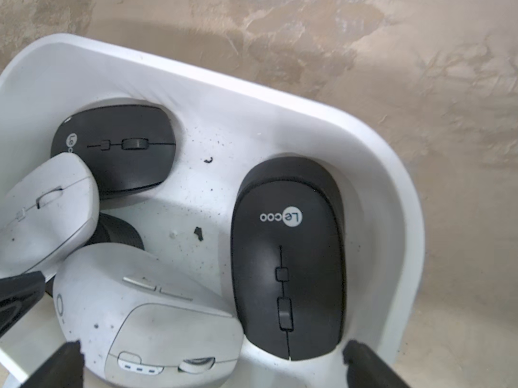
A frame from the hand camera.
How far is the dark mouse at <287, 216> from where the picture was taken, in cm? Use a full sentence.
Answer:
The dark mouse at <287, 216> appears at a camera distance of 16.4 centimetres.
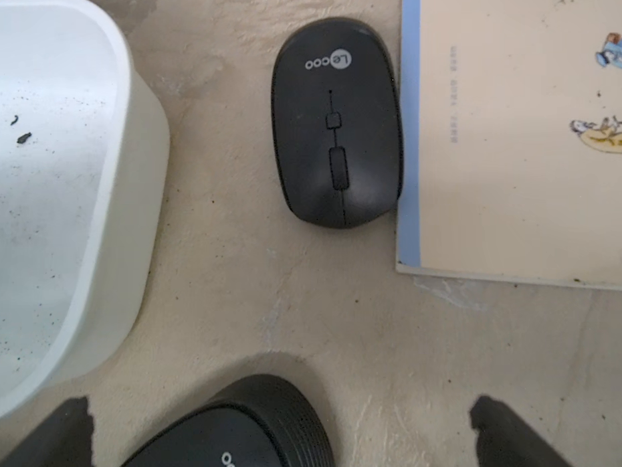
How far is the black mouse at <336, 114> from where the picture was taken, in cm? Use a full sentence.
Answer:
The black mouse at <336, 114> appears at a camera distance of 19.8 centimetres.
